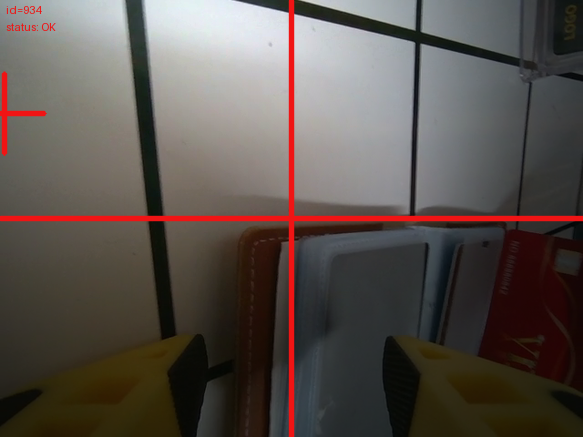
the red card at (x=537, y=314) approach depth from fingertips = 6.1 centimeters
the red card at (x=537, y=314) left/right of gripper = right
